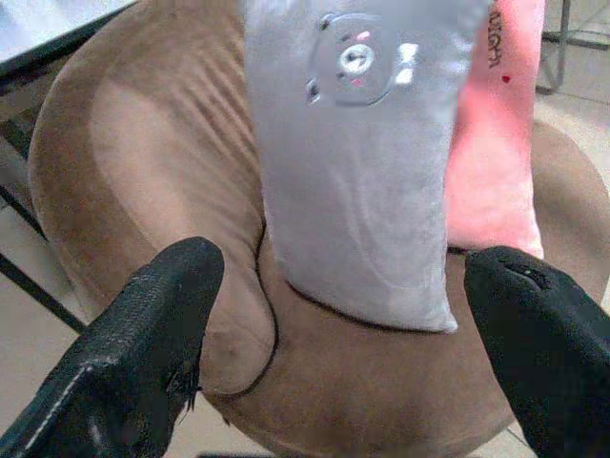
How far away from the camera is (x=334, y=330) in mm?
502

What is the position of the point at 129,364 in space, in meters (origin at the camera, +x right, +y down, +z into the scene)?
(-0.028, 0.021, 0.060)

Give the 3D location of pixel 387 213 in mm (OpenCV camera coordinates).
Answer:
(73, -16, 370)

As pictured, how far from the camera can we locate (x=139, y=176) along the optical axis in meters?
0.445

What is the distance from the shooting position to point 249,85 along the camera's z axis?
379 mm

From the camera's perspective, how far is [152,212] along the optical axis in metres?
0.422

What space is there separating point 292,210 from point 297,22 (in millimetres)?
181

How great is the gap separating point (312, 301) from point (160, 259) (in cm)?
45.6

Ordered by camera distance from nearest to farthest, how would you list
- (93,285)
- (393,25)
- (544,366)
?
1. (544,366)
2. (393,25)
3. (93,285)

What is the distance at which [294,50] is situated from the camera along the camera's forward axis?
33.7 centimetres

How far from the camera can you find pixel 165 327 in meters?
0.067

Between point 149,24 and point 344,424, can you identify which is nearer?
point 344,424

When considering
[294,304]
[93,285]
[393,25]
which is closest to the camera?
[393,25]

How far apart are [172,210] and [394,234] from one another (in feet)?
0.816

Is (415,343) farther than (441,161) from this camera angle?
Yes

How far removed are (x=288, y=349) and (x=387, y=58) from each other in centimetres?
36.0

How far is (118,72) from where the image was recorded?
0.522m

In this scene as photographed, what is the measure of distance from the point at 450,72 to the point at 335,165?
0.399 ft

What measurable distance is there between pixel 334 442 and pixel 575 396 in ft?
1.506

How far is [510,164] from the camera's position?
0.461 metres

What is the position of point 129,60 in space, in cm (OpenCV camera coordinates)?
(-25.2, -23.5, 53.7)

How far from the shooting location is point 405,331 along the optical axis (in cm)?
48.1

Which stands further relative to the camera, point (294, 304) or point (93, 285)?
point (294, 304)
